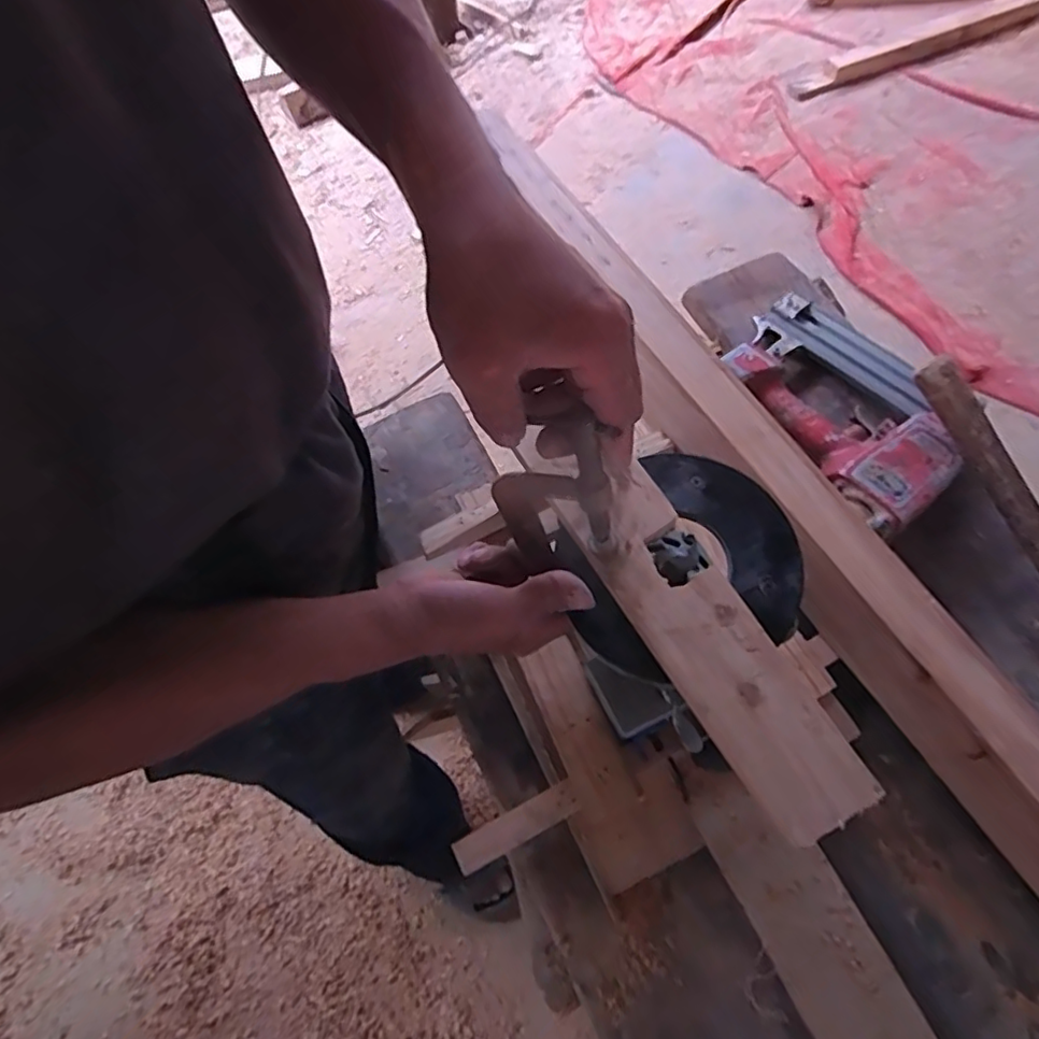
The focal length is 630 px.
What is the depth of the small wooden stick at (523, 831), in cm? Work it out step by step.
Opposite edges: (457, 861), (577, 794)
True size ≈ 10.9 cm
Size in pixels = √((577 - 457)² + (861 - 794)²) = 137 px
Depth = focal length · true size / size in pixels = 630 · 10.9 / 137 = 50.1 cm
